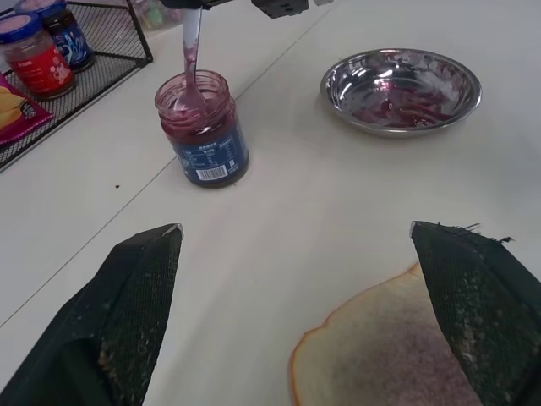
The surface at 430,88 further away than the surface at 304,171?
Yep.
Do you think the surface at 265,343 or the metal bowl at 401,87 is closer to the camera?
The surface at 265,343.
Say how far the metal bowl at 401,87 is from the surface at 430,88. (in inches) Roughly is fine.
1 inch.
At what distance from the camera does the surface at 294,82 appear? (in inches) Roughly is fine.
15 inches.
